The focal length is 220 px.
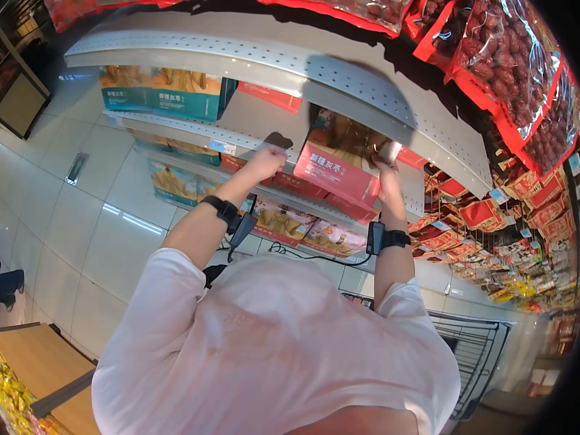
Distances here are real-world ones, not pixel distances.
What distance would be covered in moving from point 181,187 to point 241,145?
67.0 centimetres

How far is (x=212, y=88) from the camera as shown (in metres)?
0.50

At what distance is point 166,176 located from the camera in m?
1.09

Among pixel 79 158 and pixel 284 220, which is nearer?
pixel 284 220

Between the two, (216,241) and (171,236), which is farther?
(216,241)

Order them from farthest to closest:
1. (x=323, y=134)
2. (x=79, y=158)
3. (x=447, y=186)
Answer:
(x=79, y=158) > (x=447, y=186) > (x=323, y=134)

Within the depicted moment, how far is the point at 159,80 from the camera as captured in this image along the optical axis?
1.537ft

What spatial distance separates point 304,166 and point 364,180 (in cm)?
15.4

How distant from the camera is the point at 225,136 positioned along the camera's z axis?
0.60 m

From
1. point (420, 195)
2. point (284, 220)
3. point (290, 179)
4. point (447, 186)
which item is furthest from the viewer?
point (284, 220)

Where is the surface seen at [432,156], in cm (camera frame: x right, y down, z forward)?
(30.4, -12.3, 39.0)

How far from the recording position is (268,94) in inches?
25.41

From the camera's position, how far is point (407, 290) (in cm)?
38.2

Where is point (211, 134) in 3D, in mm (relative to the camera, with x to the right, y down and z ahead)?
(-224, -246, 594)

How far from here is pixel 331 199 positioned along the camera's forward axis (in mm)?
925

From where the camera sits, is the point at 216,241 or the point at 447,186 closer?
the point at 216,241

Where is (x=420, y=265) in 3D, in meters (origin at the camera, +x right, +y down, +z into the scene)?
(1.324, 0.480, 1.938)

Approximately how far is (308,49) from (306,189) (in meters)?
0.60

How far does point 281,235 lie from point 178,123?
871 mm

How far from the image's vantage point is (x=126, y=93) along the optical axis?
1.595ft

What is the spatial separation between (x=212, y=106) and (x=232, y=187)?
317 millimetres

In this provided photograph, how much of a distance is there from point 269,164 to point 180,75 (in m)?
0.37

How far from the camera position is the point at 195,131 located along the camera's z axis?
589 mm
